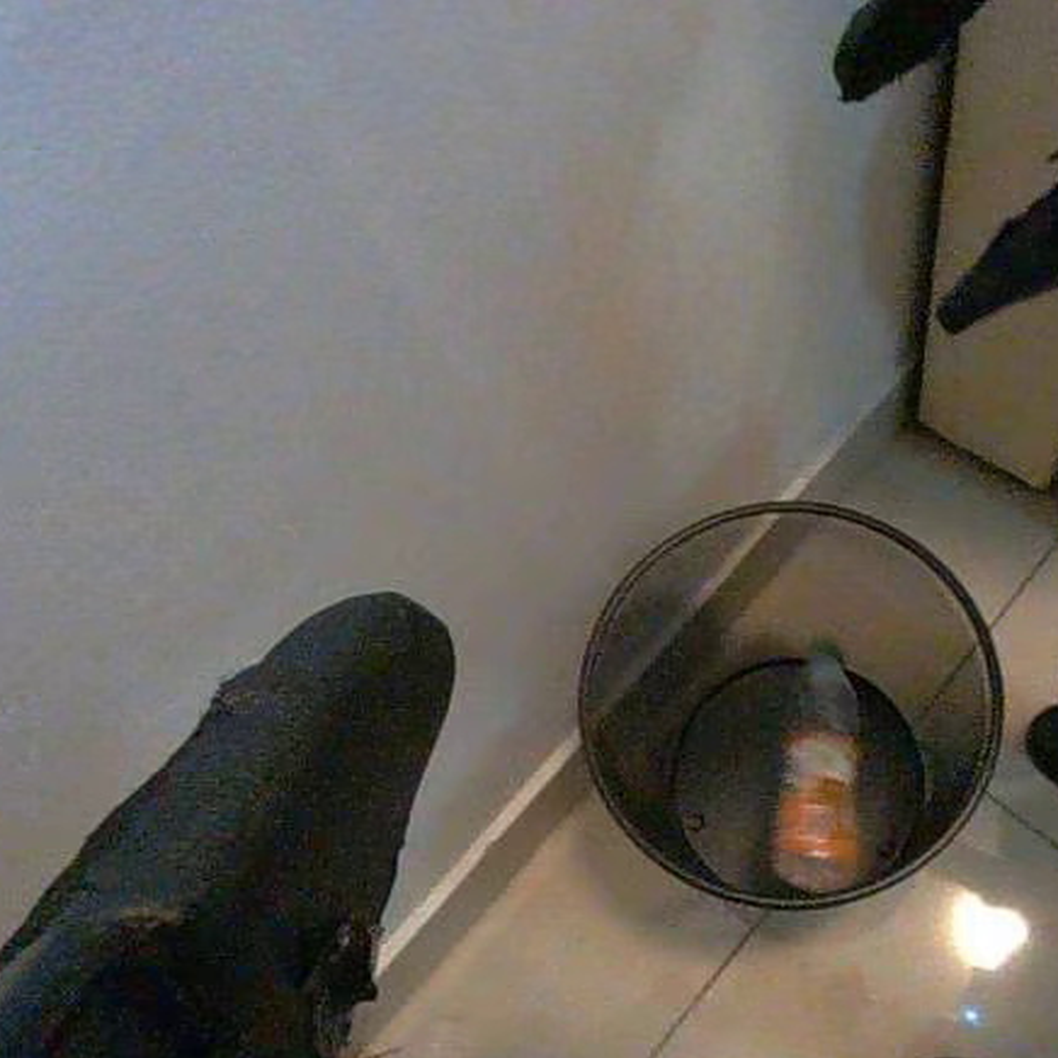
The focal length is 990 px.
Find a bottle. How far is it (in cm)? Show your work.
Pixel: (816, 818)
Edges: (785, 770), (855, 770)
Size in pixels = 855 - 785 = 70 px
Real size ≈ 5.5 cm
Depth = focal length × real size / size in pixels = 990 × 5.5 / 70 = 77.8 cm
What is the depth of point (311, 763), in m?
0.070
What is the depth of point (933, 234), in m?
0.719
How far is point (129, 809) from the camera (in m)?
0.066
